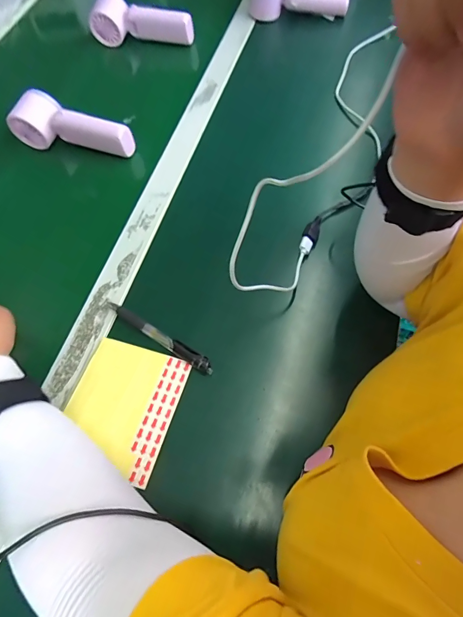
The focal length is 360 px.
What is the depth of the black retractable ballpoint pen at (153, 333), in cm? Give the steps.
Opposite edges: (108, 301), (212, 371)
Actual size parallel to the image plane ~ 13.2 cm
Apparent size = sqrt((212 - 108)**2 + (371 - 301)**2) = 125 px
Distance from the camera = focal length * actual size / apparent size = 360 * 13.2 / 125 = 38.0 cm
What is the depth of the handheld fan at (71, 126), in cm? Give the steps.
Opposite edges: (11, 108), (130, 157)
Actual size parallel to the image plane ~ 17.5 cm
Apparent size = sqrt((130 - 11)**2 + (157 - 108)**2) = 129 px
Distance from the camera = focal length * actual size / apparent size = 360 * 17.5 / 129 = 48.8 cm
